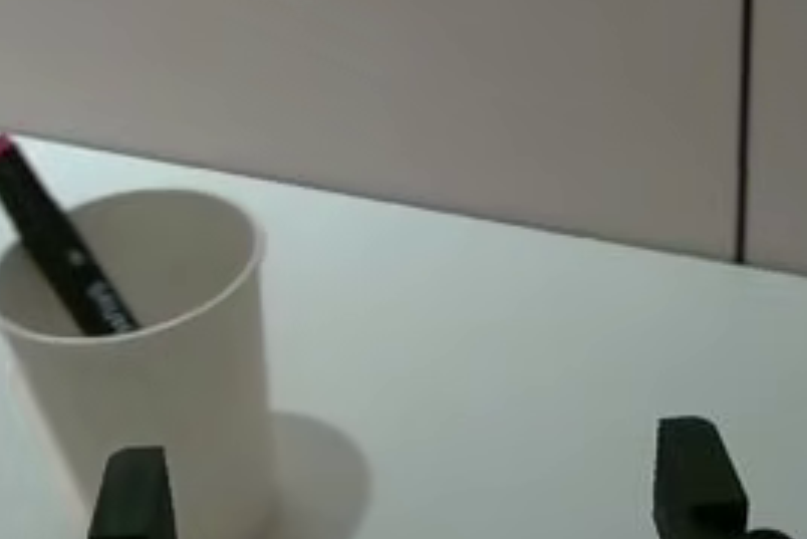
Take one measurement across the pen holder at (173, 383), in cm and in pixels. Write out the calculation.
Physical span ~ 12.7 cm
Edges: (88, 203), (256, 533)
Apparent span = sqrt((256 - 88)**2 + (533 - 203)**2) = 370 px
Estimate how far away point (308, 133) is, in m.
0.62
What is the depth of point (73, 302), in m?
0.38
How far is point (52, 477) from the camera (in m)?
0.47
